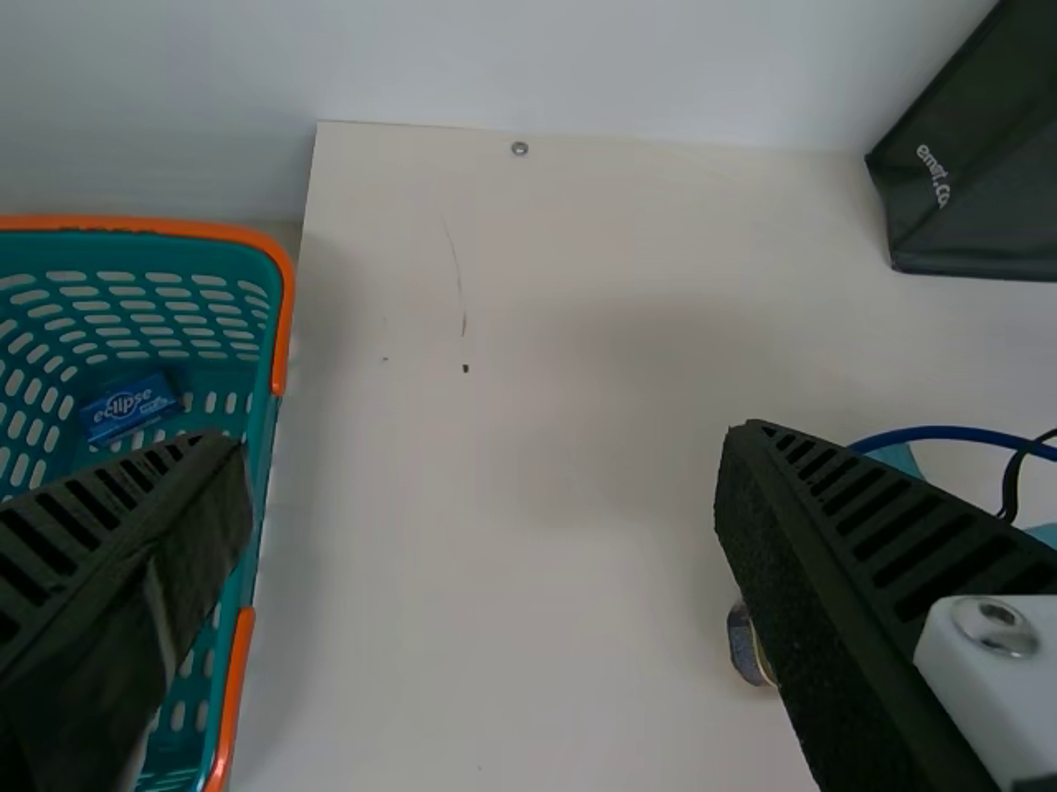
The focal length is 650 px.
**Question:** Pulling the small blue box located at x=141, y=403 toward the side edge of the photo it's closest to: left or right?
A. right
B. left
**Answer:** B.

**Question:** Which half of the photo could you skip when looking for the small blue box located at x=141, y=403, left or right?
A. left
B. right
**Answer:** B.

